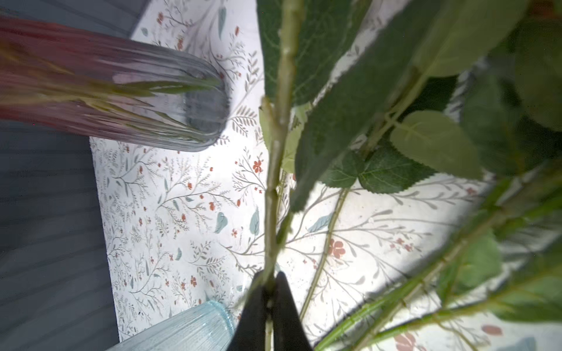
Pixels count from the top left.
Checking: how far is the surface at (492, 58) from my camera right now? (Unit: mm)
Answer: 105 mm
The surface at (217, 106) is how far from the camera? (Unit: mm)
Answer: 215 mm
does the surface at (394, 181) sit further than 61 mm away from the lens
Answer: yep
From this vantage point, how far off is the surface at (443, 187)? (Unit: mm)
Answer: 123 mm
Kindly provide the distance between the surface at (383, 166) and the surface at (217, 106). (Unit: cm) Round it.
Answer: 17 cm
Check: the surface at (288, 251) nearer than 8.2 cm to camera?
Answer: nope
